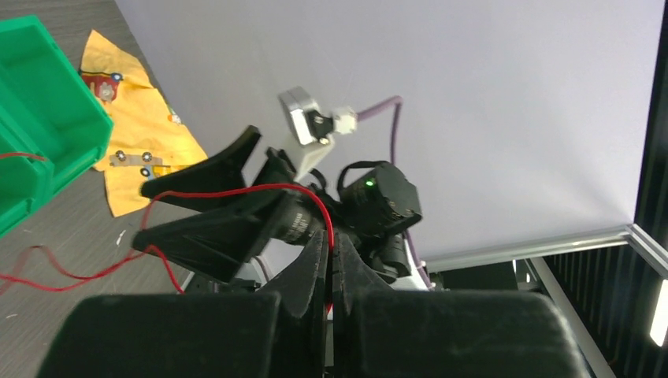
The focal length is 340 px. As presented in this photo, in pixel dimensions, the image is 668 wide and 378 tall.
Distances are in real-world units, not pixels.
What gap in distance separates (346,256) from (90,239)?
0.51 meters

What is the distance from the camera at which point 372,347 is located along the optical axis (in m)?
0.03

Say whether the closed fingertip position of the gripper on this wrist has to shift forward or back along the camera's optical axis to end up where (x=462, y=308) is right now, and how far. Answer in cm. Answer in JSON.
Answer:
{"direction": "back", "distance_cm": 11.7}

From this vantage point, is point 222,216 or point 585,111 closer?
point 222,216

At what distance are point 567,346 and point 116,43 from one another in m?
0.75

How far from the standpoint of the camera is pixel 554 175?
2.488ft

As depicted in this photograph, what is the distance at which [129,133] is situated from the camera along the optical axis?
0.55m

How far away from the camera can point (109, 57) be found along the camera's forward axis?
556mm

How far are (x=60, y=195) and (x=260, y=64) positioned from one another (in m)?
0.41

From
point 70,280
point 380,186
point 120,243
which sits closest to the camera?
point 380,186

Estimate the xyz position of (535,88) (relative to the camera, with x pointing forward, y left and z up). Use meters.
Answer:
(0.664, -0.396, 0.202)

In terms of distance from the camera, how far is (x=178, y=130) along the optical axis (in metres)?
0.64

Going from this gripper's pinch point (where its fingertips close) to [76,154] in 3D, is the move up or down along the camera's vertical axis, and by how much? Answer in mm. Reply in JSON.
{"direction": "up", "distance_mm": 67}

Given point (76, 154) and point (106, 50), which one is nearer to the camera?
point (76, 154)

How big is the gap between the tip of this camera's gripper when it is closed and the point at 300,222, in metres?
0.17

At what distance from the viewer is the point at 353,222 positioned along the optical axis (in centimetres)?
32.3

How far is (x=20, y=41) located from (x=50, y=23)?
123 mm

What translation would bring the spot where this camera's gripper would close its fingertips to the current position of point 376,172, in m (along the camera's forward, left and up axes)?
(0.156, -0.040, 0.035)

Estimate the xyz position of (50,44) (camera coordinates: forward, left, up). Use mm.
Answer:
(392, 330, 171)

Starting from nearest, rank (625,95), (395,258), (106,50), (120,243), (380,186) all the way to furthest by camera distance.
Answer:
1. (380,186)
2. (395,258)
3. (120,243)
4. (106,50)
5. (625,95)

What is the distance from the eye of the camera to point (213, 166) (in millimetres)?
324

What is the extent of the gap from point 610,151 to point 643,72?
0.16 meters

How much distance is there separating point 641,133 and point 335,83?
63.6 cm

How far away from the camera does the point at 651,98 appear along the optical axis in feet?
2.16

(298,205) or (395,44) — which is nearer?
(298,205)

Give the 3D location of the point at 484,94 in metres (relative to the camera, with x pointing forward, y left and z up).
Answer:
(0.679, -0.302, 0.193)

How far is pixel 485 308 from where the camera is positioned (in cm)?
3.2
